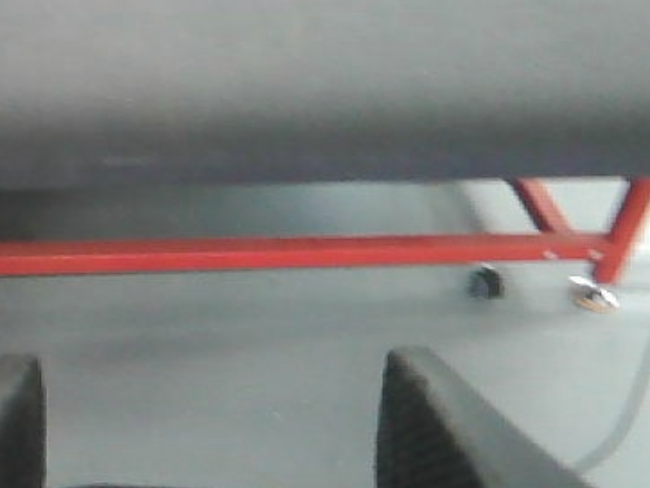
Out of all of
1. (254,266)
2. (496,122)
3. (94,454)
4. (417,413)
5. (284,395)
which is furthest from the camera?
(254,266)

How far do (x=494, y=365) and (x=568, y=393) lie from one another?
0.124 meters

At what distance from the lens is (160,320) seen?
5.155 ft

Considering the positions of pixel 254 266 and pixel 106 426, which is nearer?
pixel 106 426

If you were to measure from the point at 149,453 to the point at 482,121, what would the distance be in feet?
2.863

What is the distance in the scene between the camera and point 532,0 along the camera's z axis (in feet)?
2.662

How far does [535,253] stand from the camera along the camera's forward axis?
1700 millimetres

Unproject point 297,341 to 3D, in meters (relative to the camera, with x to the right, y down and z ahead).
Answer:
(-0.049, 0.171, 1.575)

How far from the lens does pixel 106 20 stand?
0.699 m

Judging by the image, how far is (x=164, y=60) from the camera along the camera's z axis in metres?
0.659

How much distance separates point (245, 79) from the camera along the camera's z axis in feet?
2.147

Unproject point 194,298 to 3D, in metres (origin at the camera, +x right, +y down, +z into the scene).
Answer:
(-0.239, 0.102, 1.629)

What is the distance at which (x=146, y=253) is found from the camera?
1571 mm

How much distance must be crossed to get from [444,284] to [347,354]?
0.295 meters

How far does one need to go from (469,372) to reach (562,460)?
20.4 cm

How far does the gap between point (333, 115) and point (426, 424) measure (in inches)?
22.16

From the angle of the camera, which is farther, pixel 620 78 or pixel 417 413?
pixel 620 78

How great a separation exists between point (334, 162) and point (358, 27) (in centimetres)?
14.1

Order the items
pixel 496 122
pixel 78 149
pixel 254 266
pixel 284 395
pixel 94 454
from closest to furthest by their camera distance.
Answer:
pixel 78 149 → pixel 496 122 → pixel 94 454 → pixel 284 395 → pixel 254 266

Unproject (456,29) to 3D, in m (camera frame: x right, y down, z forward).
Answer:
(0.110, -0.180, 0.751)

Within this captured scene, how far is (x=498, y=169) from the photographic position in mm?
648

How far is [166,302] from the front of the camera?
63.32 inches
